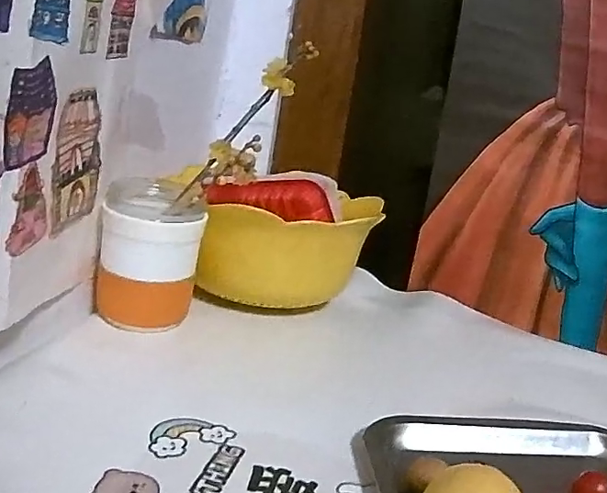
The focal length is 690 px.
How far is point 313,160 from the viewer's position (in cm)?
76.4

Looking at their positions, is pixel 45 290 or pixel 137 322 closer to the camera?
pixel 45 290

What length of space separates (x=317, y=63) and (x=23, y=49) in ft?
1.404

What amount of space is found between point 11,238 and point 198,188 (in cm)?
17.4

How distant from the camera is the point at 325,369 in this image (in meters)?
0.523

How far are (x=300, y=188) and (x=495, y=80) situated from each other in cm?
46.1

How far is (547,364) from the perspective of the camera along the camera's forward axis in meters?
0.625

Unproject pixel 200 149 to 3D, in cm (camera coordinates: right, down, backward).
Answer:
(-11.1, -10.8, -74.0)

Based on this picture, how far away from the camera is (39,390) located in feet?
1.315

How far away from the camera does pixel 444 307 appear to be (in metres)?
0.734

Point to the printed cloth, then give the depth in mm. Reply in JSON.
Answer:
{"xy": [151, 430], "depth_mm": 385}

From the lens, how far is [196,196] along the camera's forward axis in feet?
1.723

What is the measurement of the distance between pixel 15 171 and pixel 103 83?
0.140m

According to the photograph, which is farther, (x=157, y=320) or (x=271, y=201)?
(x=271, y=201)

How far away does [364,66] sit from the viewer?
788 millimetres

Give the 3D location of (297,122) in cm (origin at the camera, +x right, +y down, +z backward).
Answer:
(-0.6, -14.0, -75.9)

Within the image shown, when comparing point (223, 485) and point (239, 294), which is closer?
point (223, 485)

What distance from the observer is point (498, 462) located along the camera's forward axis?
0.412 metres
